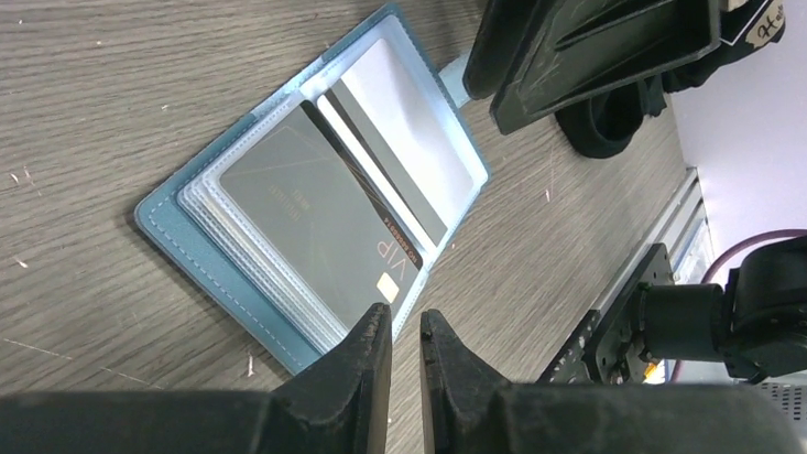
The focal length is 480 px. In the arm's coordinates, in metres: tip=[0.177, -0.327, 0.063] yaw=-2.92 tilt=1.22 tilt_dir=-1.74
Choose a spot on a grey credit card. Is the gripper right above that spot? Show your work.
Grey credit card: pixel (296, 185)
Going straight down, the gripper lands at: (334, 322)
Offset right in the picture ≈ -0.021 m
Offset up in the picture ≈ 0.045 m
Picture right, in the arm's axes = (cos(yaw), sin(yaw)) = (cos(-2.92), sin(-2.92)) = (-0.976, -0.220)
Picture up, in the arm's axes = (-sin(yaw), cos(yaw)) = (0.220, -0.976)
Move = offset right × picture right + offset up × picture up = -0.021 × (-0.976, -0.220) + 0.045 × (0.220, -0.976) = (0.030, -0.039) m
Goal = tip + move = (0.177, -0.327) + (0.030, -0.039) = (0.207, -0.366) m
Length of the move = √(0.030² + (-0.039)²) = 0.049 m
Lined up (within 0.02 m)? 0.049 ≥ 0.02, so no
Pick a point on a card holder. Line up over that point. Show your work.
Card holder: pixel (306, 218)
Going straight down, the gripper lands at: (334, 322)
Offset right in the picture ≈ -0.016 m
Offset up in the picture ≈ 0.034 m
Picture right, in the arm's axes = (cos(yaw), sin(yaw)) = (cos(-2.92), sin(-2.92)) = (-0.976, -0.220)
Picture up, in the arm's axes = (-sin(yaw), cos(yaw)) = (0.220, -0.976)
Move = offset right × picture right + offset up × picture up = -0.016 × (-0.976, -0.220) + 0.034 × (0.220, -0.976) = (0.023, -0.030) m
Goal = tip + move = (0.177, -0.327) + (0.023, -0.030) = (0.200, -0.357) m
Length of the move = √(0.023² + (-0.030)²) = 0.038 m
Lined up before moving (within 0.02 m)? 0.038 ≥ 0.02, so no
